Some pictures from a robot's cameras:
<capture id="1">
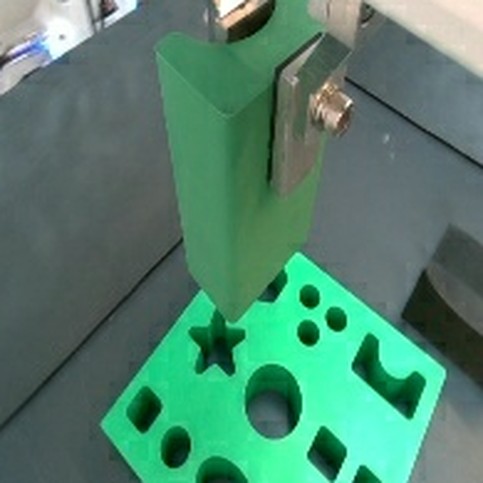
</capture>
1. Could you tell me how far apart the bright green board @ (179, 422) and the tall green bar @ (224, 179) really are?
26.2 cm
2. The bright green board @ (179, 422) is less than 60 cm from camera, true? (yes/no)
yes
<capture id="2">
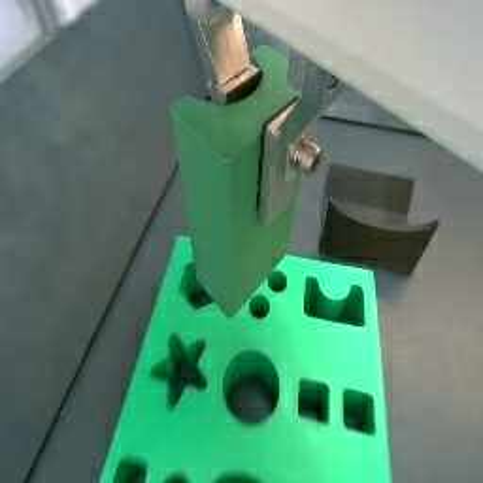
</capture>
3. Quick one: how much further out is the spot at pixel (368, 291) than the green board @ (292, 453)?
7.3 cm
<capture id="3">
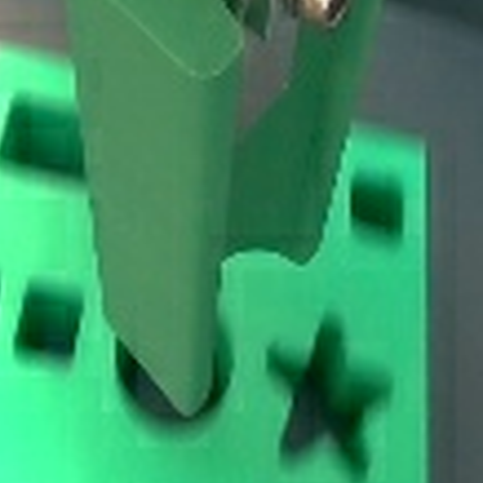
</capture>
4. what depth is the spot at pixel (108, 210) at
15.0 cm
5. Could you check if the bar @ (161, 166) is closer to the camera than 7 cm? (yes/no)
no
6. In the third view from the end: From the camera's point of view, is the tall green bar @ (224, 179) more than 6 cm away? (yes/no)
yes
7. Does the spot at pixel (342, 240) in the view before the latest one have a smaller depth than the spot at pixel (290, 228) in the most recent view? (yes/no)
no
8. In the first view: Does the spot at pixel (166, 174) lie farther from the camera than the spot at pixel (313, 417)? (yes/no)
yes
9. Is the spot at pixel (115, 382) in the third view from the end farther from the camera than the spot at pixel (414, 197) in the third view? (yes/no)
yes
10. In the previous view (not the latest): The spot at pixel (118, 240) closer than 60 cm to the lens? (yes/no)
yes
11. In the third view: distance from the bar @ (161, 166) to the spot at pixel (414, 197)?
25.0 cm
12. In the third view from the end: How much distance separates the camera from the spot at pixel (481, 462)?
37.9 cm
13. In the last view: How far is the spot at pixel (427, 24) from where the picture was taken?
46.7 cm
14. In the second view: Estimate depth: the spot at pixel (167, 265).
40.4 cm
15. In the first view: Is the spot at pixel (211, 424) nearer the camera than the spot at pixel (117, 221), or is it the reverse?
the spot at pixel (211, 424)
